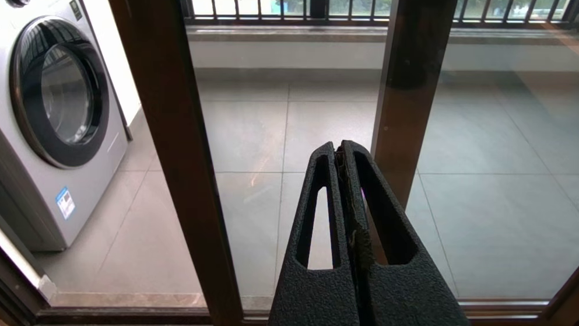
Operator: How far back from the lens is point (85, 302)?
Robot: ~50.9 in
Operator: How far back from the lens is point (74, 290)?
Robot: ~53.4 in
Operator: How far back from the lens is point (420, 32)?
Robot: ~22.2 in
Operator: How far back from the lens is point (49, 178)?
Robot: ~52.4 in
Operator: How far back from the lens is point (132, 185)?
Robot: ~70.7 in
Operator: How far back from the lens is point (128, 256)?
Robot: ~57.8 in
